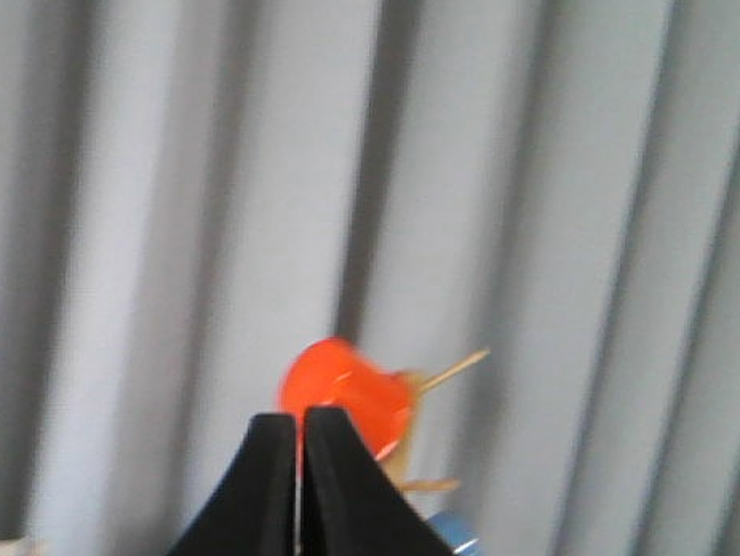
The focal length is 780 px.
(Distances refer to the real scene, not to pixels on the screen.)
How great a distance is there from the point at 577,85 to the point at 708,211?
213mm

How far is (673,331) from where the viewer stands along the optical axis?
870 mm

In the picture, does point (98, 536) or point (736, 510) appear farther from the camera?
point (736, 510)

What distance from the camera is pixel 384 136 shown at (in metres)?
0.696

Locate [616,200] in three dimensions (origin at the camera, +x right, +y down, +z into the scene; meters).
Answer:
(0.242, -0.077, 0.794)

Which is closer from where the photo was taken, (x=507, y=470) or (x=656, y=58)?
(x=656, y=58)

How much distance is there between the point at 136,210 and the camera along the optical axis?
607 millimetres

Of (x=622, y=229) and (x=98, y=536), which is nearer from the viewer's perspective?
(x=98, y=536)

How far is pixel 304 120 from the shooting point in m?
0.639

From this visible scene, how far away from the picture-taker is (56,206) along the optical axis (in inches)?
23.75

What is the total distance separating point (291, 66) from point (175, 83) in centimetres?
9.5

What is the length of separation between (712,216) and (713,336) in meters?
0.158

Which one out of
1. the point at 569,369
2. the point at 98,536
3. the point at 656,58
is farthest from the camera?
the point at 569,369

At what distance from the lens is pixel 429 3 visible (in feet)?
2.197

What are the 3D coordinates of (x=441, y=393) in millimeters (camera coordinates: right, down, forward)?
(70, 113, 775)

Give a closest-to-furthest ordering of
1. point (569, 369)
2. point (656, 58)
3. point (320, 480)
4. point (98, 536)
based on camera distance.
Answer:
point (320, 480), point (98, 536), point (656, 58), point (569, 369)

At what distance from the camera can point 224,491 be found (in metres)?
0.089

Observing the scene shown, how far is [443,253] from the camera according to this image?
0.722 m

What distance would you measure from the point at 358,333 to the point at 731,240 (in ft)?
1.461

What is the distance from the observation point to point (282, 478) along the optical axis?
3.68 inches

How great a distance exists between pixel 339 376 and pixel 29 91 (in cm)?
31.6

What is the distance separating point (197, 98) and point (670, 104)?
1.566 feet

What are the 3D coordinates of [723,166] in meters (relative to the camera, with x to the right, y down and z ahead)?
(0.361, -0.114, 0.836)
